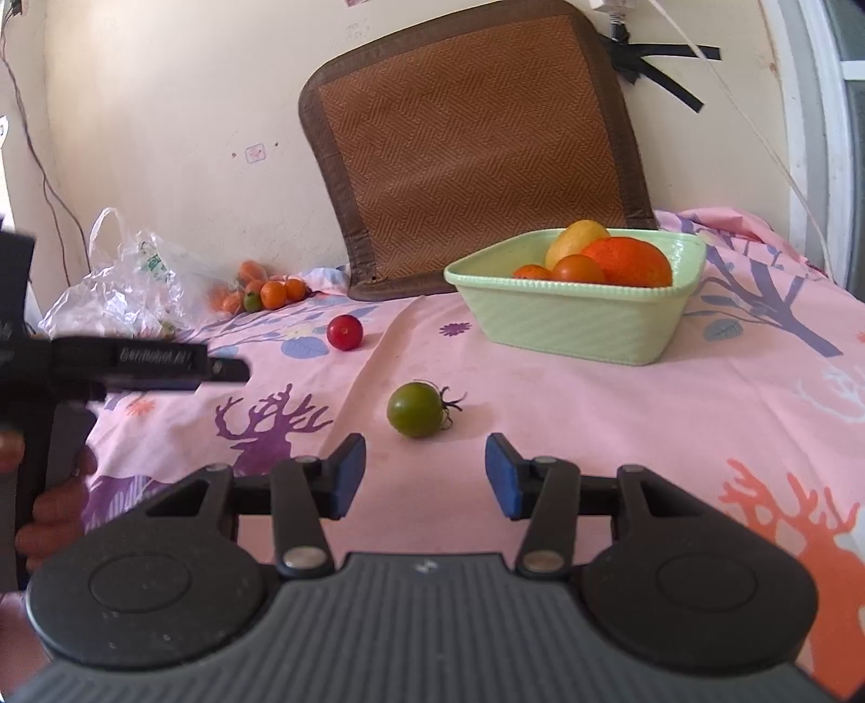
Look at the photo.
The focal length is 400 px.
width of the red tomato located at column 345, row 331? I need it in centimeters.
About 3.0 centimeters.

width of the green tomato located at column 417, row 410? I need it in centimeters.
About 2.9 centimeters.

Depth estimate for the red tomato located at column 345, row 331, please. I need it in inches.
About 12.3 inches.

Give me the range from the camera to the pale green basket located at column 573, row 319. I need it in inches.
About 8.7 inches.

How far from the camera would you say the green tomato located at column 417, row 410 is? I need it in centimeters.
About 19.6 centimeters.

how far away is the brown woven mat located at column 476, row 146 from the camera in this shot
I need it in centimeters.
About 42.7 centimeters.

